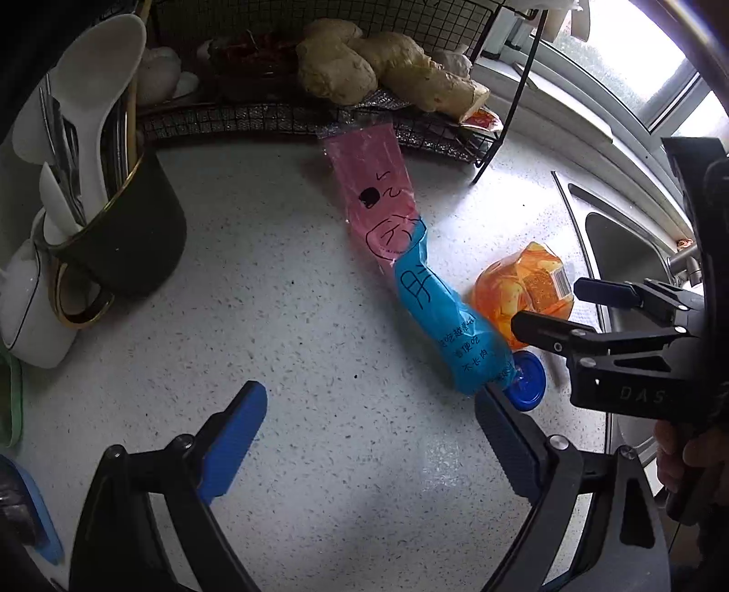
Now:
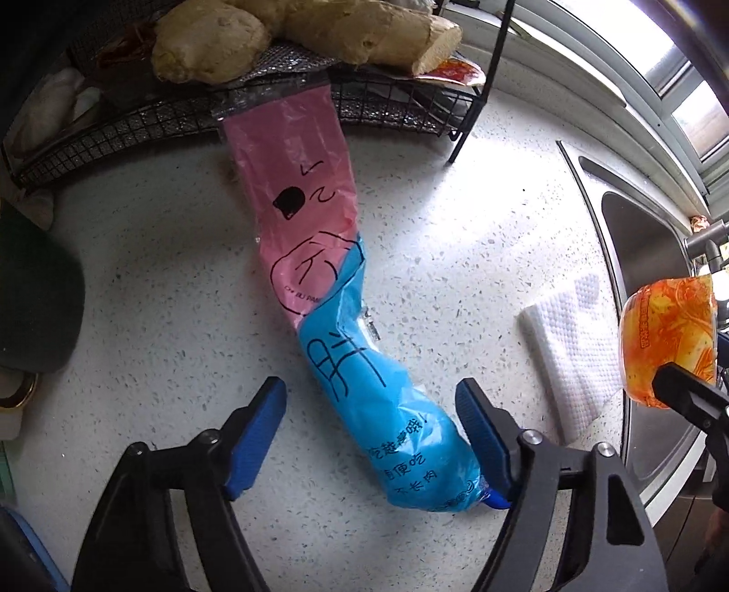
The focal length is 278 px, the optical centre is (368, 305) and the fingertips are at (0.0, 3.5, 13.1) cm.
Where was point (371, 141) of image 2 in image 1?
[423, 162]
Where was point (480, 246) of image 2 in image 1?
[493, 238]
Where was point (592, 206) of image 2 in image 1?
[575, 221]
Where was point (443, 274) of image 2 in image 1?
[470, 251]
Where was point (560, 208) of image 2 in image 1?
[550, 220]
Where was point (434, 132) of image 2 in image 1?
[466, 161]
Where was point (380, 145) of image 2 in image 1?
[429, 165]
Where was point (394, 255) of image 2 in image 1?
[440, 236]
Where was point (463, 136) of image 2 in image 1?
[484, 165]
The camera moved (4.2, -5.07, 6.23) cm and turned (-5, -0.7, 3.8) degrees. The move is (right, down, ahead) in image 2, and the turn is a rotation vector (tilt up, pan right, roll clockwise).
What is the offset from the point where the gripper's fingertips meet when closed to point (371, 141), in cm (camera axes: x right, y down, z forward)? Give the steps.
Match in image 1: (423, 162)
Lens distortion: too large to triangulate
Estimated depth ≈ 15.8 cm
Right of the camera ≈ 0.1 cm
Down from the camera ≈ -10.6 cm
Offset = (right, down, depth) - fingertips = (0.1, -10.6, 15.8) - (0.0, 3.5, 13.1) = (0.1, -14.1, 2.7) cm
If I closed now, would that point be between the fingertips? no
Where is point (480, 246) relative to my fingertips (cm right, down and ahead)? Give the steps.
Match in image 1: (493, 238)
Lens distortion: too large to triangulate
Estimated depth ≈ 15.1 cm
Right of the camera ≈ 6.5 cm
Down from the camera ≈ -3.4 cm
Offset = (right, down, depth) - fingertips = (6.5, -3.4, 15.1) - (0.0, 3.5, 13.1) = (6.5, -6.9, 2.0) cm
If I closed now, would that point be between the fingertips? no
